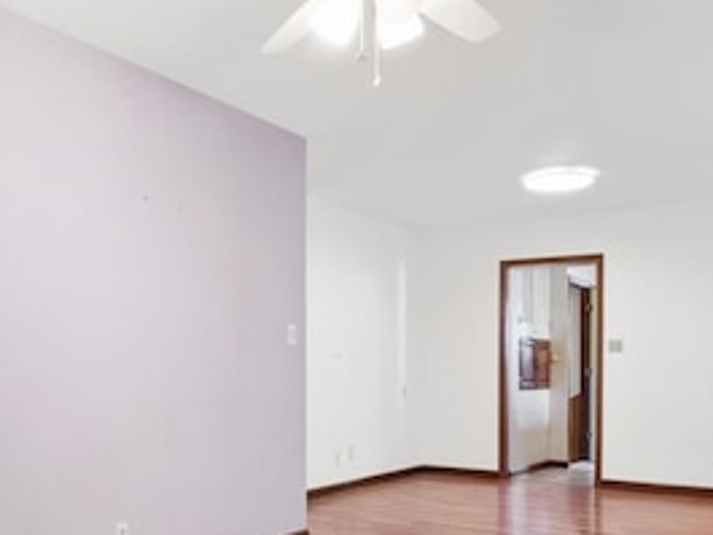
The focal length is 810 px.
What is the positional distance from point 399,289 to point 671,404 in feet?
8.77

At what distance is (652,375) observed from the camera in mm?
7656

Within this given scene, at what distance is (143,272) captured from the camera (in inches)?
153

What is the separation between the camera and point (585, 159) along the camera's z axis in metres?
6.13

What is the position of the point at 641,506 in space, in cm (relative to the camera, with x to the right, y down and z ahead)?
(219, 191, 667)

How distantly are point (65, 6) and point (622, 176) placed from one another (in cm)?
460

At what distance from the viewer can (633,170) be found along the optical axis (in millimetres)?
6497

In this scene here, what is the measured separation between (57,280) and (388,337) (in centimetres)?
517

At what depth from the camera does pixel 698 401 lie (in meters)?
7.45

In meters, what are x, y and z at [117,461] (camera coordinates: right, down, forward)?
(-1.12, 0.91, 3.60)

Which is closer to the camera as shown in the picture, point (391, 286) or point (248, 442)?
point (248, 442)

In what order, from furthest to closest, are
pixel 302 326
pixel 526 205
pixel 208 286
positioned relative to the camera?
1. pixel 526 205
2. pixel 302 326
3. pixel 208 286

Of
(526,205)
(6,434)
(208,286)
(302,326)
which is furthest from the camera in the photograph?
(526,205)

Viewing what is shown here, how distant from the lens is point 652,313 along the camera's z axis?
7728 millimetres

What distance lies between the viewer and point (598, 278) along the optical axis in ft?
26.3

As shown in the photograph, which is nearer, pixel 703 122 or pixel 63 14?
pixel 63 14

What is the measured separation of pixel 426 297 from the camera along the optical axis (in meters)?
8.75

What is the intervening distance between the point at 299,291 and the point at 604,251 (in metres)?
3.84

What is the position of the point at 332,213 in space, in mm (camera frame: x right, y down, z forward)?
(-257, -446, 7398)

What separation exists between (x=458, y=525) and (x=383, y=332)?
9.14 feet

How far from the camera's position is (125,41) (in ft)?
12.1

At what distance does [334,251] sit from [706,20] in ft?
13.1

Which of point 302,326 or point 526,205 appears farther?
point 526,205
